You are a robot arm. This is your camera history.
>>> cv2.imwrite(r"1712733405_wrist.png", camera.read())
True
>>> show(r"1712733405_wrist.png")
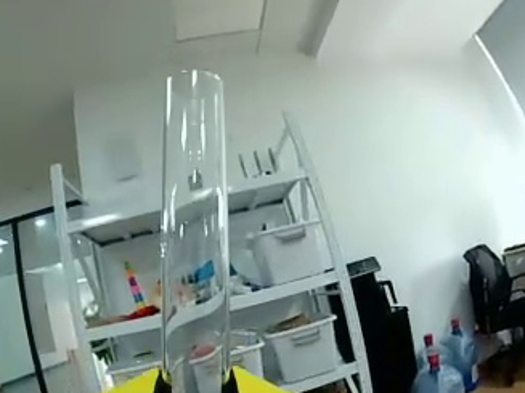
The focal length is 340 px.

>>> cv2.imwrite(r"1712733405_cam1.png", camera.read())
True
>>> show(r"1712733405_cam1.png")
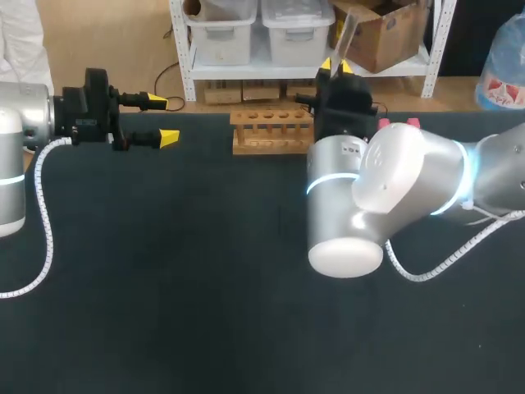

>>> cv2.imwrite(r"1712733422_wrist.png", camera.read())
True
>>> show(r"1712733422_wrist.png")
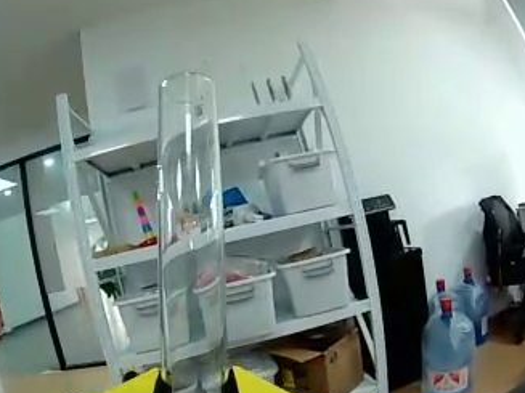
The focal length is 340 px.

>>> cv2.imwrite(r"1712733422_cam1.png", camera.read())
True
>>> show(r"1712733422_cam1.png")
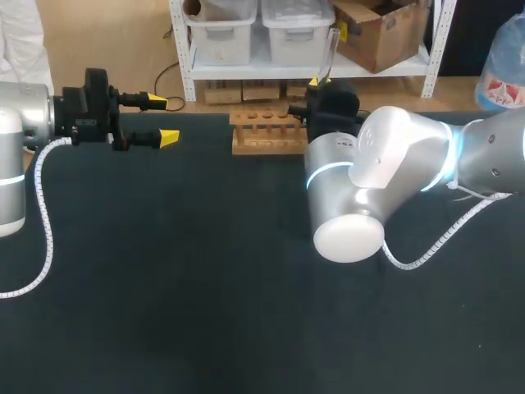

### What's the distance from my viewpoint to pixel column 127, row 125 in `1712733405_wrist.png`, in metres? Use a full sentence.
The image puts pixel column 127, row 125 in `1712733405_wrist.png` at a depth of 2.00 m.

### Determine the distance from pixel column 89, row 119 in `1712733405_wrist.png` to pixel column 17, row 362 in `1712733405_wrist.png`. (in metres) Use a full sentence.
Between pixel column 89, row 119 in `1712733405_wrist.png` and pixel column 17, row 362 in `1712733405_wrist.png`, the distance is 2.69 m.

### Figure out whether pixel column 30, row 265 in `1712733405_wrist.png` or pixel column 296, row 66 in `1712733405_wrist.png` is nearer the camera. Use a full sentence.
Comparing pixel column 296, row 66 in `1712733405_wrist.png` and pixel column 30, row 265 in `1712733405_wrist.png`, the smaller distance from the camera belongs to pixel column 296, row 66 in `1712733405_wrist.png`.

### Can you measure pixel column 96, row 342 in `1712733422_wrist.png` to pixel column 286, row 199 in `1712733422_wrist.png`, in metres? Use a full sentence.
The distance separating pixel column 96, row 342 in `1712733422_wrist.png` and pixel column 286, row 199 in `1712733422_wrist.png` is roughly 2.67 m.

